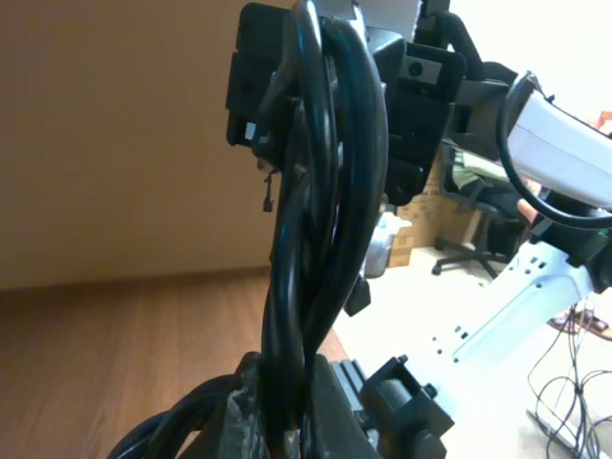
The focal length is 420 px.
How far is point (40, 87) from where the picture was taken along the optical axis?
0.70m

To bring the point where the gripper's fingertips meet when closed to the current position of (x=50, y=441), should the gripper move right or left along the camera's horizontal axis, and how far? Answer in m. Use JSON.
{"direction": "left", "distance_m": 0.327}

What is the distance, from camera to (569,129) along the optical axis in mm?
328

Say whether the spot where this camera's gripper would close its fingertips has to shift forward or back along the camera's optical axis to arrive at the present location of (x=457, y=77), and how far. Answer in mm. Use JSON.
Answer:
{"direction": "forward", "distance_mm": 86}

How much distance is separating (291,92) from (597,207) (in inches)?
15.07

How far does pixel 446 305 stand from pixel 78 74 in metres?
2.09

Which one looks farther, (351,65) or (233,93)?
(233,93)

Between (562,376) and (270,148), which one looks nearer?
(270,148)

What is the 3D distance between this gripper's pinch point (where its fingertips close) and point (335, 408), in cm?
2.8

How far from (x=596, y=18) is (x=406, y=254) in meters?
1.67

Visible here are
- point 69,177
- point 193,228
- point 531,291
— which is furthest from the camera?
point 193,228

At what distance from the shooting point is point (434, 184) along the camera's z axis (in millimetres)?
2639

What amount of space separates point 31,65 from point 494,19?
2.23 metres

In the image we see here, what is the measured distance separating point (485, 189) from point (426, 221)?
0.46m

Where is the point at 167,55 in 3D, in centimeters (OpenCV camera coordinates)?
(-24.6, -31.0, 72.7)

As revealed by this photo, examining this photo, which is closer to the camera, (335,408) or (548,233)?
(335,408)

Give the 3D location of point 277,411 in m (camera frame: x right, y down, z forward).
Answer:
(-0.006, 0.038, 0.086)

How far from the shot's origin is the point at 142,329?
73.4 cm

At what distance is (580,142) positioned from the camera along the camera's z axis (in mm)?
336

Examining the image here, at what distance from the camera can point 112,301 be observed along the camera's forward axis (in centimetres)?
80.6

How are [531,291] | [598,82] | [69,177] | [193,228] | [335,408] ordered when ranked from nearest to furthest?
[335,408]
[531,291]
[69,177]
[193,228]
[598,82]

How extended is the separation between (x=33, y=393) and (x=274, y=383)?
2.202ft

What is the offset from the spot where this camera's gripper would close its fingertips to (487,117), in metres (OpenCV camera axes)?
(0.123, -0.107, 0.179)

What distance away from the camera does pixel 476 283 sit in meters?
2.52

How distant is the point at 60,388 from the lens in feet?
1.97

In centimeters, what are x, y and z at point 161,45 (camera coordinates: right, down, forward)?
(-25.5, -32.4, 71.8)

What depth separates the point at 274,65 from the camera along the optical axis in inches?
7.29
